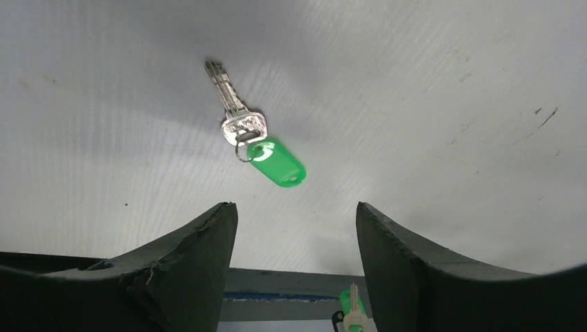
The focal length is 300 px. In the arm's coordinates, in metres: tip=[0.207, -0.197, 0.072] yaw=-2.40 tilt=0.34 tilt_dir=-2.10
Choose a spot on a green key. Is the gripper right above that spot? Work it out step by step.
Green key: pixel (272, 159)
Where the gripper would land: (271, 148)
Gap right in the picture ~ 0.000 m
Gap up in the picture ~ -0.009 m
Picture right, in the arm's axes = (cos(yaw), sin(yaw)) = (cos(-2.40), sin(-2.40)) = (-0.737, -0.675)
Picture up, in the arm's axes = (-sin(yaw), cos(yaw)) = (0.675, -0.737)
Move = gap right * picture right + gap up * picture up = 0.000 * (-0.737, -0.675) + (-0.009) * (0.675, -0.737) = (-0.006, 0.007) m
Goal = tip + move = (0.207, -0.197) + (-0.006, 0.007) = (0.201, -0.190) m
Distance to move = sqrt((-0.006)**2 + 0.007**2) = 0.009 m
Lined up (within 0.02 m)? 0.009 < 0.02, so yes
